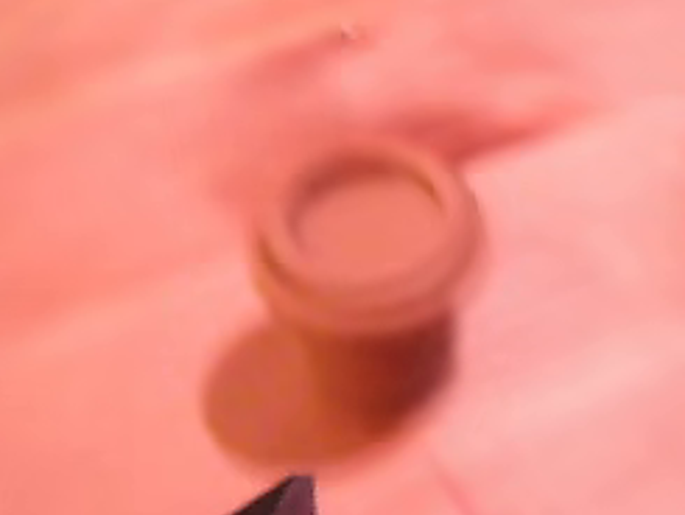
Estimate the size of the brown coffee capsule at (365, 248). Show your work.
Real size ≈ 3.7 cm
Opposite edges: (327, 392), (395, 140)
Size in the image = √((395 − 327)² + (392 − 140)²) = 261 px
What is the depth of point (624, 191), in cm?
21.0
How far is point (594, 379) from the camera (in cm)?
18.3
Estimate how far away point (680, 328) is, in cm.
18.9
